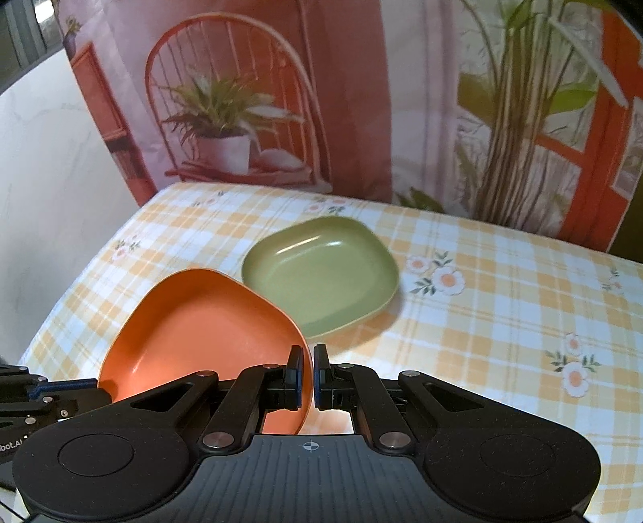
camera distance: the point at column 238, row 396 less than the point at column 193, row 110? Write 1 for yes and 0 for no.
1
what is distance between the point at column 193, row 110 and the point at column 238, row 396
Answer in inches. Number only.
23.7
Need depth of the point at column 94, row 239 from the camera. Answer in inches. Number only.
38.1
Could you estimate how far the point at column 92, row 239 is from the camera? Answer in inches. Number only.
37.8
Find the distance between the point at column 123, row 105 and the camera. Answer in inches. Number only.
21.9
